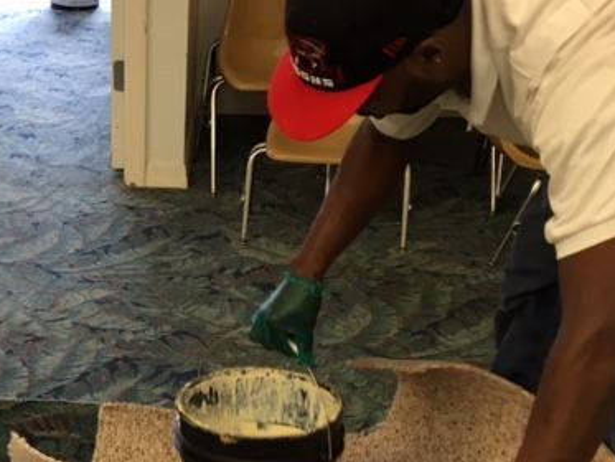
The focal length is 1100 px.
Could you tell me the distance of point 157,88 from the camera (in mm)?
3246

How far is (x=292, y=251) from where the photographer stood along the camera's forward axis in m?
2.99

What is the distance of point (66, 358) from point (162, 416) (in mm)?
986

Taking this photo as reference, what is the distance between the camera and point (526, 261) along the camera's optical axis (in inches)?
63.4

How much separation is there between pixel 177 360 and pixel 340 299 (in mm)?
506

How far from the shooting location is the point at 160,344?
2502 millimetres

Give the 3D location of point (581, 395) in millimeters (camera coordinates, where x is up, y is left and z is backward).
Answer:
(-152, -254, -1048)

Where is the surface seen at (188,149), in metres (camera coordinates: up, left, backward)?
(0.25, 0.37, -3.41)

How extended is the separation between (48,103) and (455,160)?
153 centimetres

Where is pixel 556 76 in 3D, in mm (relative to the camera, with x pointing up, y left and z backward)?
(151, -243, -1091)

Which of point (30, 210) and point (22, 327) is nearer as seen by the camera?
point (22, 327)

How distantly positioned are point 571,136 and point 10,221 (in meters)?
2.29

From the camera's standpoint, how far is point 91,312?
2614mm

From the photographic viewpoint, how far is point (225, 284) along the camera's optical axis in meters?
2.79

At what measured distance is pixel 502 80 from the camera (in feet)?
3.95

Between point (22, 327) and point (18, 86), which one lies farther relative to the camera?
point (18, 86)

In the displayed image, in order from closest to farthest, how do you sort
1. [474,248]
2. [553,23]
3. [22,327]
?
[553,23] < [22,327] < [474,248]

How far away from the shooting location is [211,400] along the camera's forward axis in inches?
58.0

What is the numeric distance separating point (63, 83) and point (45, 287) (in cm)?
180

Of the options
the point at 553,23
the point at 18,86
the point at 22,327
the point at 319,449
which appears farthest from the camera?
the point at 18,86

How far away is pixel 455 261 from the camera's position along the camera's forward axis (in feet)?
9.93

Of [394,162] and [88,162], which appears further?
[88,162]

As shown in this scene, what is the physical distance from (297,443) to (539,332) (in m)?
0.49
